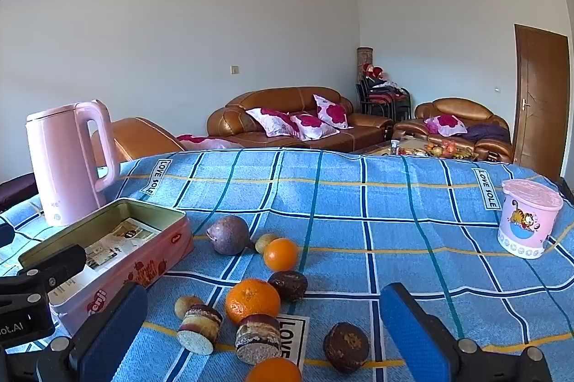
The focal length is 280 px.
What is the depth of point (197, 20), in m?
2.256
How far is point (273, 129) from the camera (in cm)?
234.6
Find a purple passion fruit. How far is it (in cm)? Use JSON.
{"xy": [229, 234], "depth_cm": 31.1}
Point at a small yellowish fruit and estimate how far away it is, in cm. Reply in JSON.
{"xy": [265, 241], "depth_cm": 31.9}
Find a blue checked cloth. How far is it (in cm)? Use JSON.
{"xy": [420, 218], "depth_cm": 36.7}
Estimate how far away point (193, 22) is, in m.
2.238
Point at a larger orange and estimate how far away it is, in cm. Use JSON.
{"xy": [253, 301], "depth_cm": 21.6}
